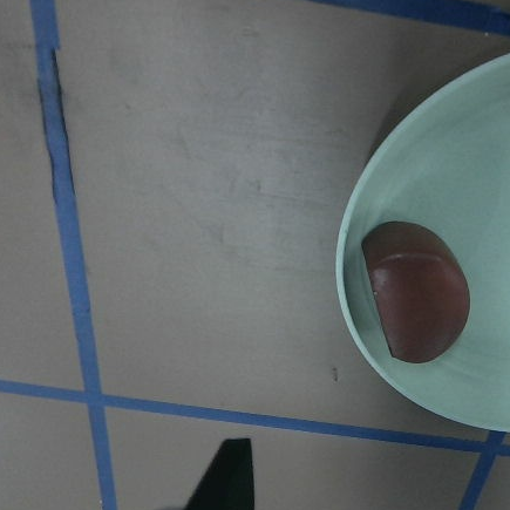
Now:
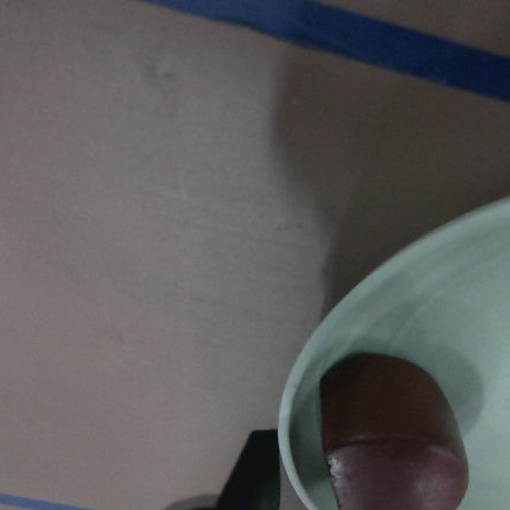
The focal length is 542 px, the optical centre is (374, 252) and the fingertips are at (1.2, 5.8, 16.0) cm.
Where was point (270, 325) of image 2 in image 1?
[323, 212]
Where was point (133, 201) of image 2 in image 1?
[233, 124]
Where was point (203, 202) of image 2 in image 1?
[277, 119]
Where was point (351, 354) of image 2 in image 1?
[380, 223]
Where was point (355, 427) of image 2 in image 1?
[388, 253]
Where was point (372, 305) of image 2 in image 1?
[390, 178]
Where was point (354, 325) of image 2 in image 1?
[381, 197]
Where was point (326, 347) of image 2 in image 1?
[363, 208]
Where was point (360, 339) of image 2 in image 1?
[386, 211]
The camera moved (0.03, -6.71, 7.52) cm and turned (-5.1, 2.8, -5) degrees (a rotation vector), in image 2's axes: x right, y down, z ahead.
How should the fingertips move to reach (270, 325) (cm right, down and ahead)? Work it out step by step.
In image 1: (323, 212)
Lens distortion: small
With the camera's turn undone = (323, 212) rotated by (5.1, -2.8, 5) degrees = (301, 157)
Shift in y = 157 - 325 = -168 px
Pixels from centre = 157 - 252 = -95 px
Depth = (focal length * move down - pixels from centre * move ahead) / shift = (542 * (-6.71) - (-95) * 7.52) / (-168) = (-3636.82 - (-714.4)) / (-168) = -2922.42 / (-168) = 17.4 cm
Right of the camera = (x - centre x) * depth / focal length = (270 - 374) * 17.4 / 542 = -3.3 cm
Down from the camera = (y - centre y) * depth / focal length = (325 - 252) * 17.4 / 542 = 2.3 cm
From the fingertips = (right, down, depth) - fingertips = (-3.3, 2.3, 17.4) - (1.2, 5.8, 16.0) = (-4.5, -3.5, 1.4) cm
Would the fingertips close on that exact spot? no
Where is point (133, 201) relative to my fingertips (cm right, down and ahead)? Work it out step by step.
In image 1: (233, 124)
Lens distortion: small
With the camera's turn undone = (233, 124) rotated by (5.1, -2.8, 5) degrees = (215, 56)
Shift in y = 56 - 201 = -145 px
Pixels from centre = 56 - 252 = -196 px
Depth = (focal length * move down - pixels from centre * move ahead) / shift = (542 * (-6.71) - (-196) * 7.52) / (-145) = (-3636.82 - (-1473.92)) / (-145) = -2162.9 / (-145) = 14.9 cm
Right of the camera = (x - centre x) * depth / focal length = (133 - 374) * 14.9 / 542 = -6.6 cm
Down from the camera = (y - centre y) * depth / focal length = (201 - 252) * 14.9 / 542 = -1.4 cm
From the fingertips = (right, down, depth) - fingertips = (-6.6, -1.4, 14.9) - (1.2, 5.8, 16.0) = (-7.8, -7.2, -1.1) cm
Would the fingertips close on that exact spot? no
